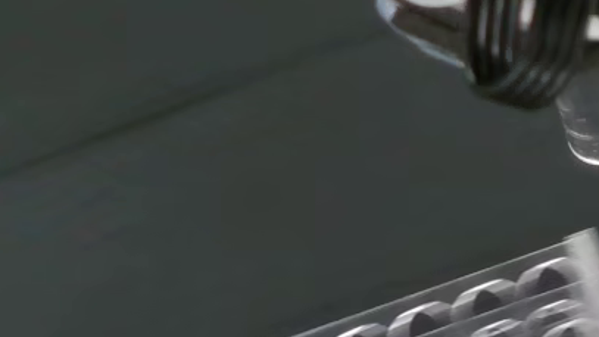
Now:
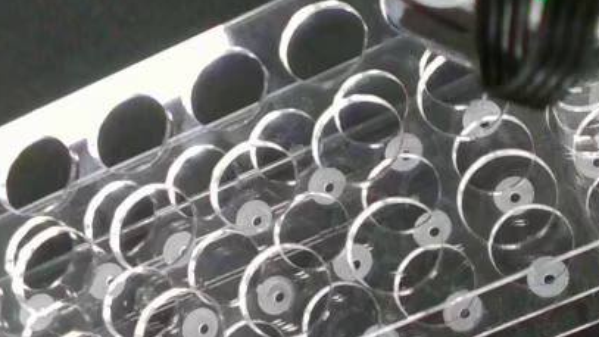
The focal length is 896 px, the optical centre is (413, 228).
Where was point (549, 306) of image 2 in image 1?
out of view
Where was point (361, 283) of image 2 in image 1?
out of view
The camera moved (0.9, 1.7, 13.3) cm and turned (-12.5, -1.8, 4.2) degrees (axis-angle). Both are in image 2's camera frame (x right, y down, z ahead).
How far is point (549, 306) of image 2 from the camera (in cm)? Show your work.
Match in image 1: out of view, so can't triangulate
Depth by eye ~ 23.5 cm
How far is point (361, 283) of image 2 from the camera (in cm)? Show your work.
Match in image 1: out of view, so can't triangulate
Depth by eye ~ 24.8 cm
